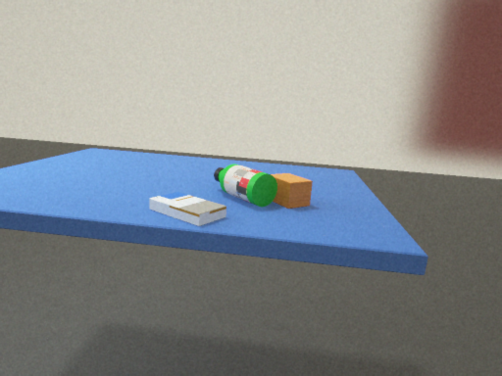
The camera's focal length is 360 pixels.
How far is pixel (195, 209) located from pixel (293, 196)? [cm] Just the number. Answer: 18.3
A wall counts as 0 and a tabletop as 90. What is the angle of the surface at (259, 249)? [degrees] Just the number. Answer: 0
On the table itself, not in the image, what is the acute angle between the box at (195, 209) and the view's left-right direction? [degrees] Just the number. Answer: 36
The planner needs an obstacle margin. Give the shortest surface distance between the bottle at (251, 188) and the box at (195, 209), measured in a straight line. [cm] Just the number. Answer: 6.5
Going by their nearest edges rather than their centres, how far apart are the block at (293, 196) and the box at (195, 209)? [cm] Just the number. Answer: 12.2
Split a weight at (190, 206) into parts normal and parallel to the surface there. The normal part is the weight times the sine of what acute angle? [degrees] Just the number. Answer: 88
